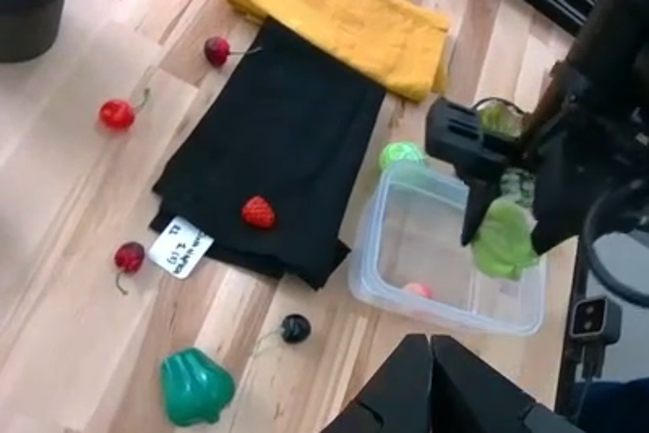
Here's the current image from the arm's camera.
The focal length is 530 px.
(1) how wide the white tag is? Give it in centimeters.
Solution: 3.6
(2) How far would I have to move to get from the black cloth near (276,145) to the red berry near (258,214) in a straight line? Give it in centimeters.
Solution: 8.0
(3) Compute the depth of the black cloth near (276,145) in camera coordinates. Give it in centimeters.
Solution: 48.5
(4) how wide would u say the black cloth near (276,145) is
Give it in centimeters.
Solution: 14.7
